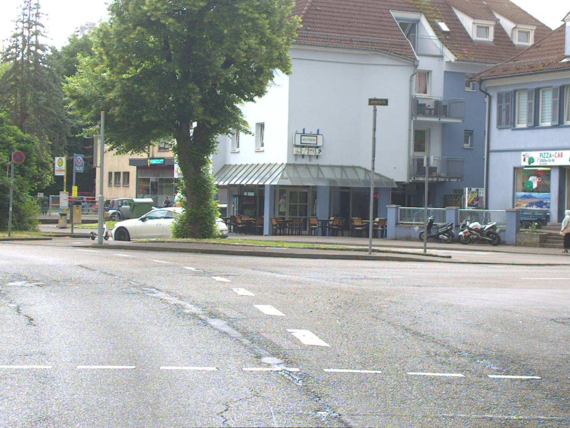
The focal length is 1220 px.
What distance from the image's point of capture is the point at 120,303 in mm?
16736

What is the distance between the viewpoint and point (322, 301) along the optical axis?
1799 cm

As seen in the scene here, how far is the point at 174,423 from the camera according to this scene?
7990 mm

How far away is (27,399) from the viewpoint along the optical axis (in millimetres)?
8808

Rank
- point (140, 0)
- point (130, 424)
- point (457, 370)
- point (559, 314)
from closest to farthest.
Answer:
point (130, 424) → point (457, 370) → point (559, 314) → point (140, 0)

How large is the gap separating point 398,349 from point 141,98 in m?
26.1

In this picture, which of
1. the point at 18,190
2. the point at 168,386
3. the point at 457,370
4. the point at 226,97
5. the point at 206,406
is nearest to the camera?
the point at 206,406

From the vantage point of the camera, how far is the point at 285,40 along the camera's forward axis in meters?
34.3

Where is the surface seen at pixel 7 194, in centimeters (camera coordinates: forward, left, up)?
(4334, 989, 68)

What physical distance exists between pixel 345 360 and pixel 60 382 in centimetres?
287

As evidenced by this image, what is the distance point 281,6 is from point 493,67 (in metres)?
29.3

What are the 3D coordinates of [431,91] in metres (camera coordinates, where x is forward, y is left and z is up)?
(60.55, -7.27, 6.01)

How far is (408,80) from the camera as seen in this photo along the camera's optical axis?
191 feet

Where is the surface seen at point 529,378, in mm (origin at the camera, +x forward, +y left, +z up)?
(10793, -2152, -1438)

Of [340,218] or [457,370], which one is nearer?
[457,370]

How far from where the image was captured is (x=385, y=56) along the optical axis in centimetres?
5804

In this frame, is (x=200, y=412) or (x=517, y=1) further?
(x=517, y=1)

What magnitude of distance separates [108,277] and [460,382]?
1231cm

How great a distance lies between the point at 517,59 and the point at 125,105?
28.7 m

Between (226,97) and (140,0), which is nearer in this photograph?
(140,0)

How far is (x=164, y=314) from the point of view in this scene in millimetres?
15231

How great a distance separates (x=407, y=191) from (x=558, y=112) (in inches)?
455

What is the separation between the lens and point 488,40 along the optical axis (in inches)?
2445
